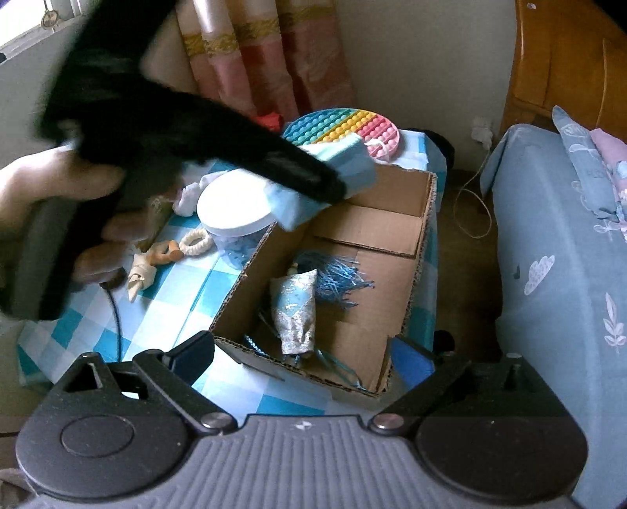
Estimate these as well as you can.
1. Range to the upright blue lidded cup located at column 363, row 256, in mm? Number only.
upright blue lidded cup not found
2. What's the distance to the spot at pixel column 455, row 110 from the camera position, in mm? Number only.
914
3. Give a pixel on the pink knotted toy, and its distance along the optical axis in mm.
pink knotted toy not found
